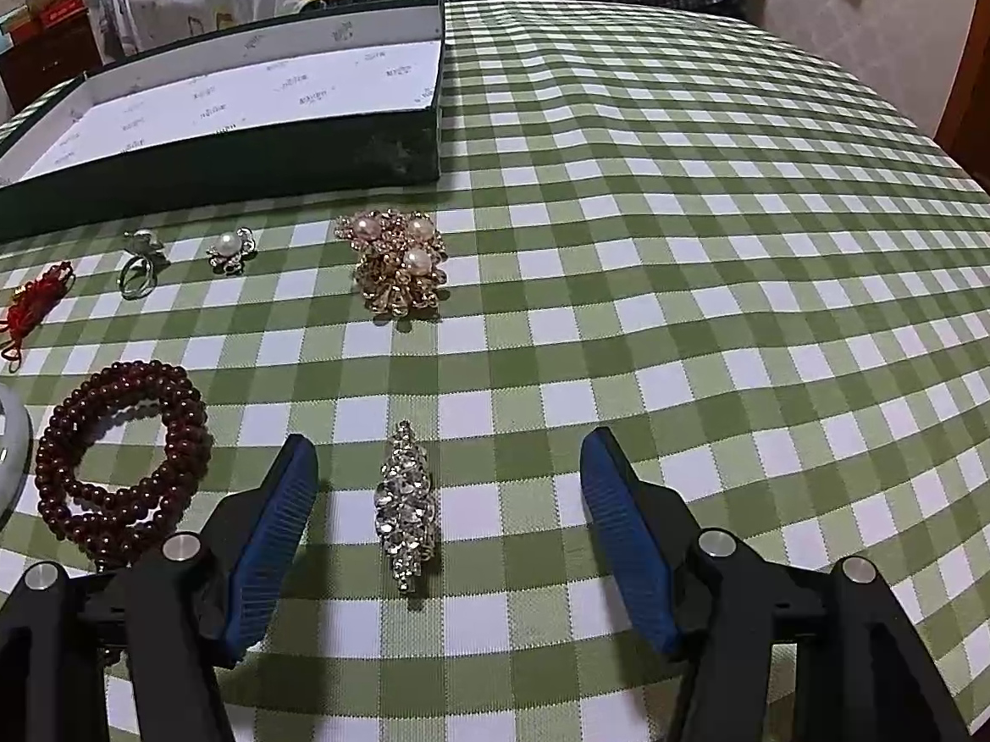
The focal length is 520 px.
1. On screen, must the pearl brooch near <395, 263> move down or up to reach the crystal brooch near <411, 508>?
down
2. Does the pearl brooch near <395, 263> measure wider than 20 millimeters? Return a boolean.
true
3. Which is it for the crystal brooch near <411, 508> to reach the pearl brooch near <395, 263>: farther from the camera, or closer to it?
farther
